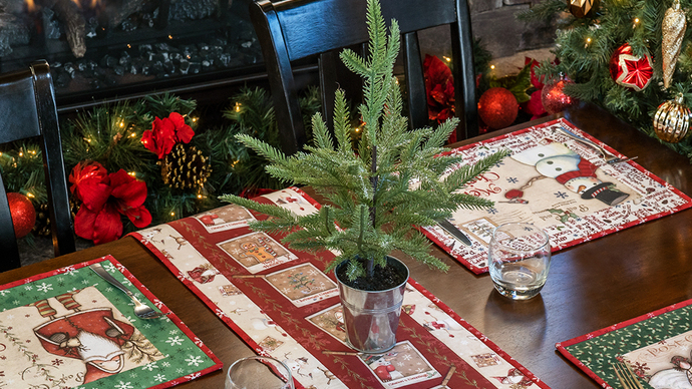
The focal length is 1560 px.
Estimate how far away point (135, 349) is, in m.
2.170
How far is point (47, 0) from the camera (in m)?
3.560
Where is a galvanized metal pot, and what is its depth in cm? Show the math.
Pixel: (372, 312)
Endpoints: (365, 352), (388, 258)
Size in the image = √((388 - 365)² + (352 - 258)²) = 97 px
Physical size ≈ 13.4 cm
Distance from the camera = focal length · physical size / size in the image = 1560 · 13.4 / 97 = 215.5 cm
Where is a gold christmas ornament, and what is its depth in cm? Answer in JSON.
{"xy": [672, 39], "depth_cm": 270.6}
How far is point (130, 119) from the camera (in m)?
3.590
